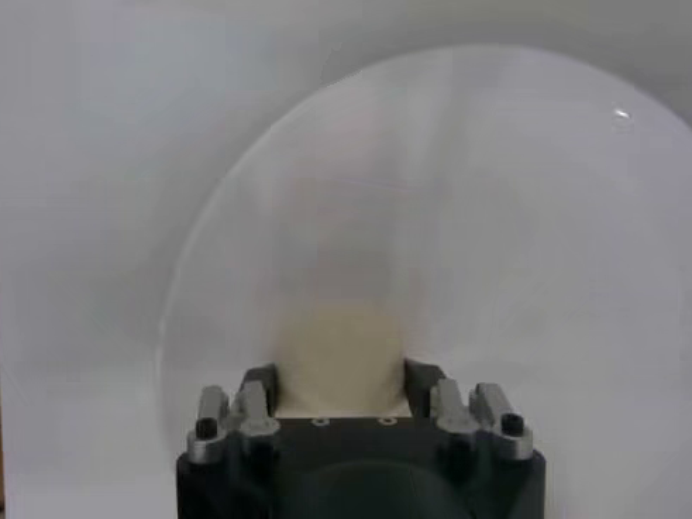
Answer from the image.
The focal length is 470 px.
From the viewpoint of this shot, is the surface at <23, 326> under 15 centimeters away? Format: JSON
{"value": false}

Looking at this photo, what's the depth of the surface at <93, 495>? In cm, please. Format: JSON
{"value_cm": 23.2}

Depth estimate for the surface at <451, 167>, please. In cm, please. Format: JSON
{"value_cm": 23.5}

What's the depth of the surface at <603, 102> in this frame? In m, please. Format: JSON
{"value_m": 0.234}

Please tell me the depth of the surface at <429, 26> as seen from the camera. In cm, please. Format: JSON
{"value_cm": 24.2}

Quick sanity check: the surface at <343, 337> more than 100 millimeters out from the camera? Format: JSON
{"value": true}

